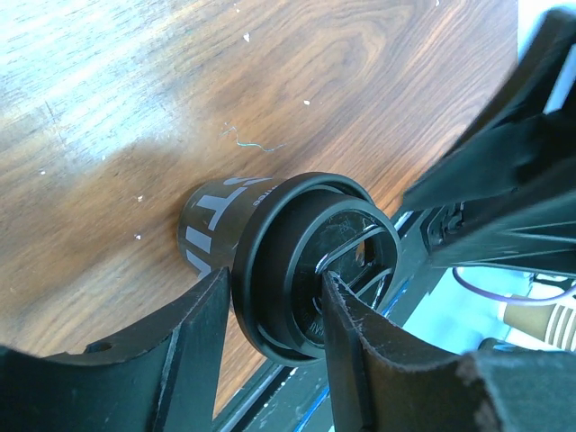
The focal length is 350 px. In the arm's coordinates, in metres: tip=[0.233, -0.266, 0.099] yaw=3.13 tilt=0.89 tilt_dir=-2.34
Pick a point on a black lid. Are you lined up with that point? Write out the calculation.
Black lid: pixel (306, 261)
Where the gripper would land if it went straight down: (274, 276)
Offset right in the picture ≈ 0.006 m
Offset up in the picture ≈ 0.009 m
Picture right, in the arm's axes = (cos(yaw), sin(yaw)) = (cos(3.13), sin(3.13)) = (-1.000, 0.012)
Picture up, in the arm's axes = (-sin(yaw), cos(yaw)) = (-0.012, -1.000)
Move = offset right × picture right + offset up × picture up = 0.006 × (-1.000, 0.012) + 0.009 × (-0.012, -1.000) = (-0.006, -0.009) m
Target = tip + move = (0.233, -0.266) + (-0.006, -0.009) = (0.227, -0.275) m
Distance to move = √((-0.006)² + (-0.009)²) = 0.011 m
Lined up (within 0.02 m)? 0.011 < 0.02, so yes
